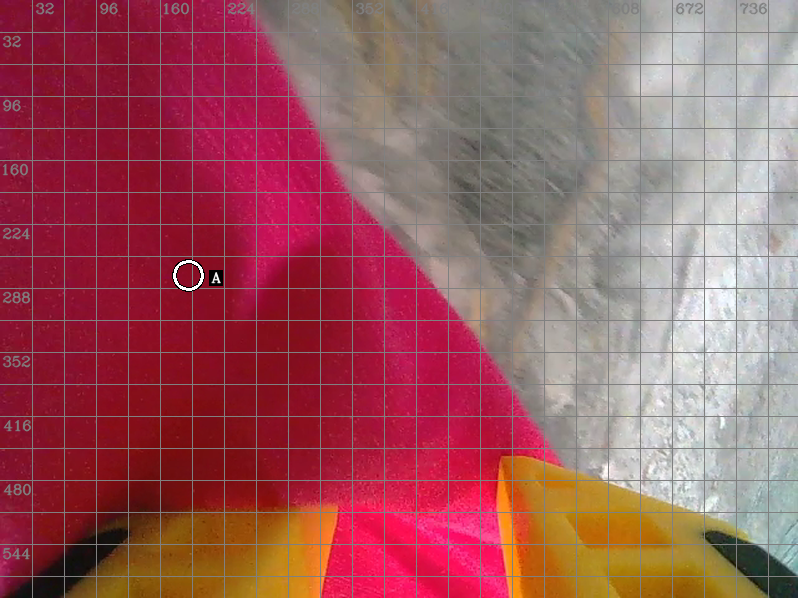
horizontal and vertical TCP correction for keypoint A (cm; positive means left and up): (+3, +5)
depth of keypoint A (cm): 6
